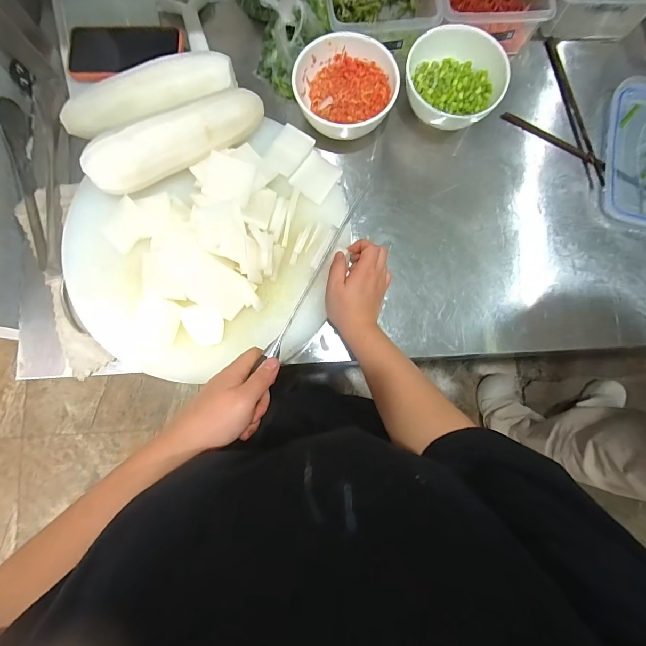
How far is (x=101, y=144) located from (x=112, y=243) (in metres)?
0.116

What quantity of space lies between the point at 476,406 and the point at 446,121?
1.006m

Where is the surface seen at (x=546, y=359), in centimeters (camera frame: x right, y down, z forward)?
(81.1, 13.2, 130.5)

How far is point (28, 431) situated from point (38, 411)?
0.085 meters

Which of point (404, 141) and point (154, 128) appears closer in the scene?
point (154, 128)

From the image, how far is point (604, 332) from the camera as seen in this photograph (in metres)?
0.494

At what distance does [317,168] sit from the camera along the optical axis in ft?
1.593

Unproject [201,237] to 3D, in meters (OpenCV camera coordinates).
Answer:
(-0.146, -0.103, 0.433)

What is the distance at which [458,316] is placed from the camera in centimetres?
49.2

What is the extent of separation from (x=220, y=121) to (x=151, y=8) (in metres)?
0.286

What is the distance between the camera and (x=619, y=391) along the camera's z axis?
1.200 metres

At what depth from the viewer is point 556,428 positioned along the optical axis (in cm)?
95.2

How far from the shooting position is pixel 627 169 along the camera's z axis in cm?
52.1

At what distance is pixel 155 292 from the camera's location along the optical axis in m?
0.454

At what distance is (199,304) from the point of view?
45.0 cm

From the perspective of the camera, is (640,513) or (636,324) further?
(640,513)

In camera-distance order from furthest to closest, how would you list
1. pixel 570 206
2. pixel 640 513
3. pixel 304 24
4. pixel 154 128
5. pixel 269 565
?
pixel 640 513, pixel 570 206, pixel 304 24, pixel 154 128, pixel 269 565

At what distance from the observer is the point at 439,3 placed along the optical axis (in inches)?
19.27

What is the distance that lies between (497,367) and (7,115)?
139.6 cm

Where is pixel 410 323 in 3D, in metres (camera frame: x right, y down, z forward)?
(0.120, 0.000, 0.493)

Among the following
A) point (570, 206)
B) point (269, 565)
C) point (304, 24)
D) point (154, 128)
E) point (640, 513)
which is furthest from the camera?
point (640, 513)

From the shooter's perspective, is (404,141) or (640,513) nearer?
(404,141)

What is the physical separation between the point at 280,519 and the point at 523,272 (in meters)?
0.443
